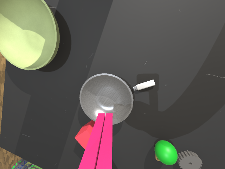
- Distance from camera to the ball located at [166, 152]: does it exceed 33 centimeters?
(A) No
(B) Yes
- A
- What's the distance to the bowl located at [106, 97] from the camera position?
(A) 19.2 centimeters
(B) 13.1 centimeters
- A
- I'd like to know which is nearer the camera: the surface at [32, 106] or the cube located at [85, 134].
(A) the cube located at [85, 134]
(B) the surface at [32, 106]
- A
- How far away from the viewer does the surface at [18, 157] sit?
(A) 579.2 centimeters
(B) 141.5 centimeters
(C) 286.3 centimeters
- B
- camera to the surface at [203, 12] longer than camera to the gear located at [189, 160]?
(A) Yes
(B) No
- B
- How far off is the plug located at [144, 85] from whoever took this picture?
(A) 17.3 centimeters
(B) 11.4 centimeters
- A
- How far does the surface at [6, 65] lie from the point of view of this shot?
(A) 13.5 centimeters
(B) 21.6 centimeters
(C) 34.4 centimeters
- B
